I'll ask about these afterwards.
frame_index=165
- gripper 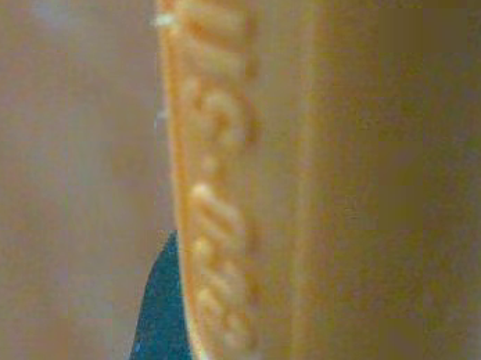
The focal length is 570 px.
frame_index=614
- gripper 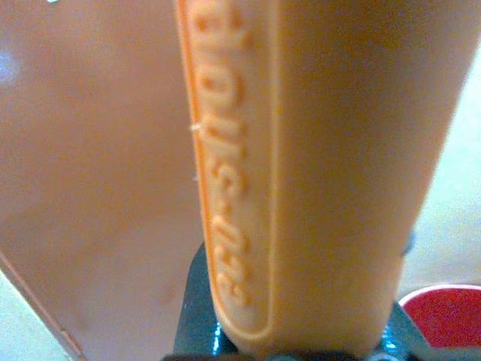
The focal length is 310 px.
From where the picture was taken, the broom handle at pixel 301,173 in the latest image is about 5cm away.
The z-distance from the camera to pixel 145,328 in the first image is 8cm.
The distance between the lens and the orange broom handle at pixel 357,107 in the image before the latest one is 5cm.
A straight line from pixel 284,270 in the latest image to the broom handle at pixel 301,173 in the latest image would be 2cm long.
